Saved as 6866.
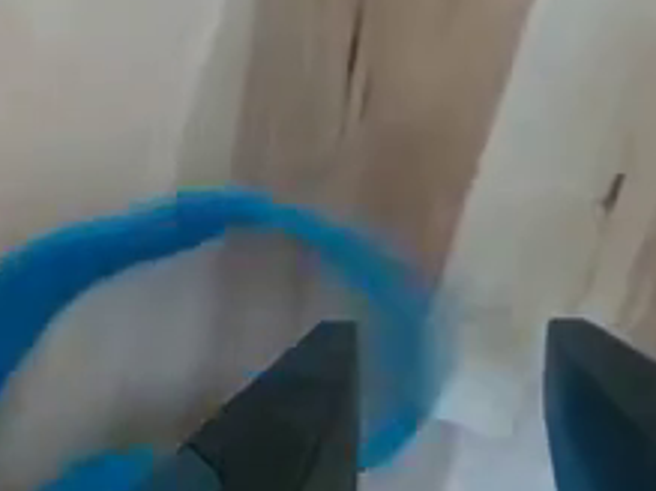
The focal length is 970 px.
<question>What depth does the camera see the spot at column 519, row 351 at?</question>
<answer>Approx. 5.5in.</answer>
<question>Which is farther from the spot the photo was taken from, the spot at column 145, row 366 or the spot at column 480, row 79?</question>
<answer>The spot at column 145, row 366.</answer>
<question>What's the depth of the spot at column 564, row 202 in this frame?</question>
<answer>Approx. 5.3in.</answer>
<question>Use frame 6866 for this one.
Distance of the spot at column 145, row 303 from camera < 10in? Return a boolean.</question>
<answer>True</answer>
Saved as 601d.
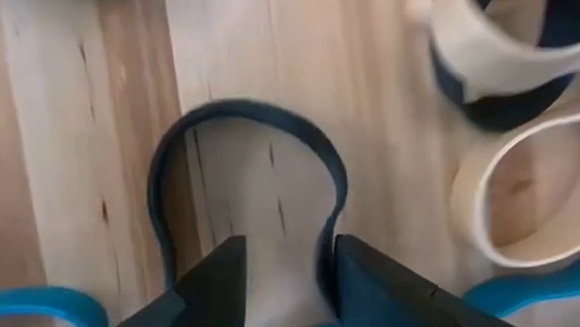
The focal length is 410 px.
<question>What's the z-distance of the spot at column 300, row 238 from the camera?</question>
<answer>Approx. 4.7in.</answer>
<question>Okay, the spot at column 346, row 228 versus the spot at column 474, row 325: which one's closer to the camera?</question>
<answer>The spot at column 474, row 325.</answer>
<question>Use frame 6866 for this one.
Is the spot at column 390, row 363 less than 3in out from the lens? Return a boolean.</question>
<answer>False</answer>
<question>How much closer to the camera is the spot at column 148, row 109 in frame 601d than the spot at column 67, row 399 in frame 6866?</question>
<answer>2.0in.</answer>
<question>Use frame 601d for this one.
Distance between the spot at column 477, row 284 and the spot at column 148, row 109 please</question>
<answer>Approx. 4.4in.</answer>
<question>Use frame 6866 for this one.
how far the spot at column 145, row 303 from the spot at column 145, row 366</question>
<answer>Approx. 0.4in.</answer>
